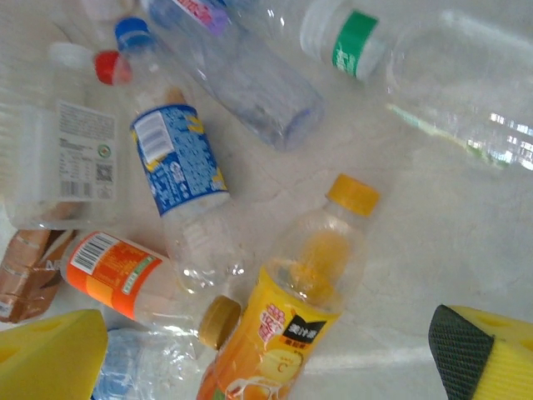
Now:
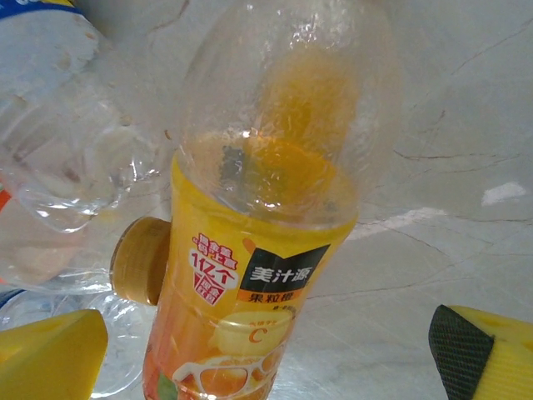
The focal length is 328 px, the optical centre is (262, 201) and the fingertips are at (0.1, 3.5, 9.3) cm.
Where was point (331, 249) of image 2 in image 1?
[327, 325]
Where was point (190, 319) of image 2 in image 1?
[250, 350]
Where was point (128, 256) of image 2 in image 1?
[213, 314]
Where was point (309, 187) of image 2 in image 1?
[321, 292]
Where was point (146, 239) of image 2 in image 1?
[224, 307]
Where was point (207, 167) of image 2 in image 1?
[280, 274]
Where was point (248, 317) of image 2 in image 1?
[281, 353]
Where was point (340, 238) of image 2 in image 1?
[331, 320]
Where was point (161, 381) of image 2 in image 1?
[216, 393]
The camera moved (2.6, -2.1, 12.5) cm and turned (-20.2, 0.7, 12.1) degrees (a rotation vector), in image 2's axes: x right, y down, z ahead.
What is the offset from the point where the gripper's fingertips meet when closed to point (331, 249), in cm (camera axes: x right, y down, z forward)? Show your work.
In image 1: (327, 325)
Lens distortion: small
Without the rotation = (327, 325) rotated by (20.2, -0.7, -12.1) degrees = (330, 190)
Shift in y = 190 - 249 = -59 px
Pixels from centre = 190 - 201 = -11 px
Depth = (focal length · move down - pixels from centre · move ahead) / shift = (328 · (-2.1) - (-11) · 12.5) / (-59) = (-688.8 - (-137.5)) / (-59) = -551.3 / (-59) = 9.3 cm
Right of the camera = (x - centre x) · depth / focal length = (331 - 262) · 9.3 / 328 = 2.0 cm
Down from the camera = (y - centre y) · depth / focal length = (249 - 201) · 9.3 / 328 = 1.4 cm
Offset = (right, down, depth) - fingertips = (2.0, 1.4, 9.3) - (0.1, 3.5, 9.3) = (1.9, -2.1, 0.0) cm
Would closing now pinch that exact spot? no
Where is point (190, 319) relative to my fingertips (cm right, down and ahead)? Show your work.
In image 1: (250, 350)
Lens distortion: small
Without the rotation = (250, 350) rotated by (20.2, -0.7, -12.1) degrees = (264, 226)
Shift in y = 226 - 319 = -93 px
Pixels from centre = 226 - 201 = 25 px
Depth = (focal length · move down - pixels from centre · move ahead) / shift = (328 · (-2.1) - 25 · 12.5) / (-93) = (-688.8 - 312.5) / (-93) = -1001.3 / (-93) = 10.8 cm
Right of the camera = (x - centre x) · depth / focal length = (190 - 262) · 10.8 / 328 = -2.4 cm
Down from the camera = (y - centre y) · depth / focal length = (319 - 201) · 10.8 / 328 = 3.9 cm
Offset = (right, down, depth) - fingertips = (-2.4, 3.9, 10.8) - (0.1, 3.5, 9.3) = (-2.5, 0.4, 1.5) cm
Would closing now pinch that exact spot? maybe
